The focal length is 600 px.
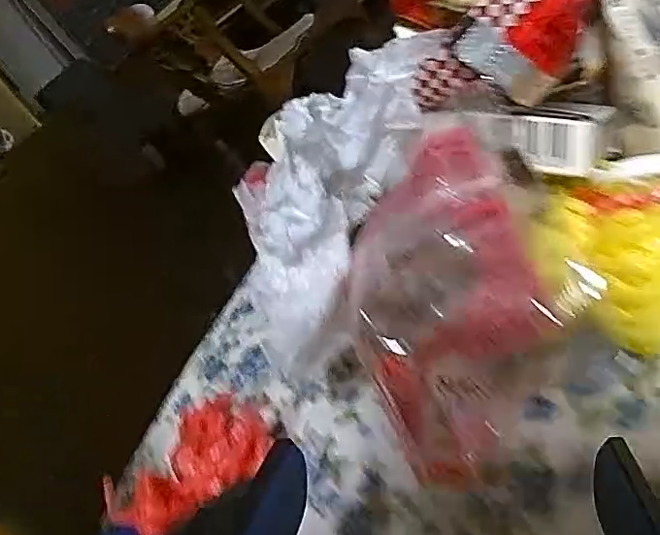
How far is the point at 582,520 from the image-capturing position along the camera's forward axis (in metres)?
0.122

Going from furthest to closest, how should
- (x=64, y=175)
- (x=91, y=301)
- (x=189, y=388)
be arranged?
(x=64, y=175) → (x=91, y=301) → (x=189, y=388)

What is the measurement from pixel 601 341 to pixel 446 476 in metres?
0.060

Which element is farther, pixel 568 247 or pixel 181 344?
pixel 181 344

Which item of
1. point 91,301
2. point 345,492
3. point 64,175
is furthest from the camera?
point 64,175

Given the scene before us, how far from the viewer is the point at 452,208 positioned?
0.403ft

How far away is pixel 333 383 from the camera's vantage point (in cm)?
22.4

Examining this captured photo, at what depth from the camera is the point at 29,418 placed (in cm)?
75.2

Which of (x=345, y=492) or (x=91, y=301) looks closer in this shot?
(x=345, y=492)

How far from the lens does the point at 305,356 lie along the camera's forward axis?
0.166 metres

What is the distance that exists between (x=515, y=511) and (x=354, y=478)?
6.1 cm

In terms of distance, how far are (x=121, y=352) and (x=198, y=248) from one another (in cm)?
72.2

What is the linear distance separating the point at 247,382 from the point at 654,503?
209 mm

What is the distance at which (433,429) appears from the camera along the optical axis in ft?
0.414

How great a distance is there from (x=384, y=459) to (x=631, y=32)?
0.147 m

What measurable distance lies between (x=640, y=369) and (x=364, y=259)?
7.7 centimetres

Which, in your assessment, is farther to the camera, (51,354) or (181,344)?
(181,344)

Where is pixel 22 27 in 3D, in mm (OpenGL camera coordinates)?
(-1768, 1318, -2828)

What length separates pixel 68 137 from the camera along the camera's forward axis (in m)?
1.285

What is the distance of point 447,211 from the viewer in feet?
0.403

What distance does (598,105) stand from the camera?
15.7 centimetres

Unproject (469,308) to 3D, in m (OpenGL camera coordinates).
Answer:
(0.027, -0.008, -0.114)

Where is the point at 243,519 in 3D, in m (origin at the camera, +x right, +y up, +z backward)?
(-0.015, -0.040, -0.090)
